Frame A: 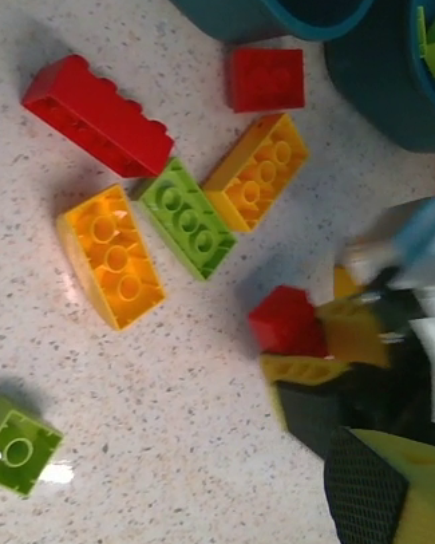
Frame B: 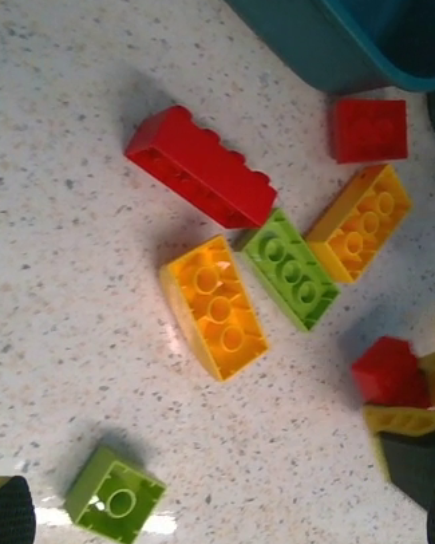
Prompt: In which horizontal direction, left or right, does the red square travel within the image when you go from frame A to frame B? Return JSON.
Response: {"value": "right"}

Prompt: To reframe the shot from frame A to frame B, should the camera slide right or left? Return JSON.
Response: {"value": "left"}

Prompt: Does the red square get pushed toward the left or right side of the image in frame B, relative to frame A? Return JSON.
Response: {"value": "right"}

